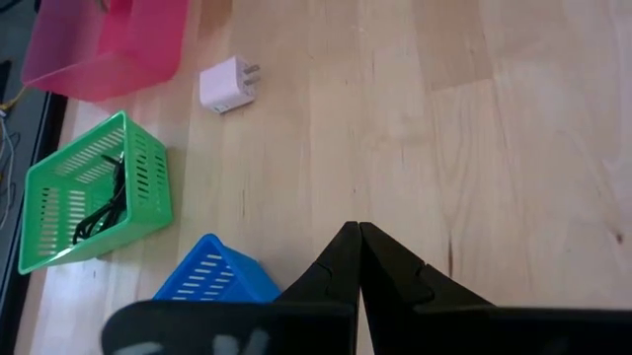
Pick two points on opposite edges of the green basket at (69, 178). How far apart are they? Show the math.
Real size ≈ 15.5 cm
Edges: (23, 226), (165, 158)
Size in the image = √((165 - 23)² + (226 - 158)²) = 157 px
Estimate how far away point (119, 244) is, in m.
0.310
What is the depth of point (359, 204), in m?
0.237
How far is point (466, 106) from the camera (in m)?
0.223
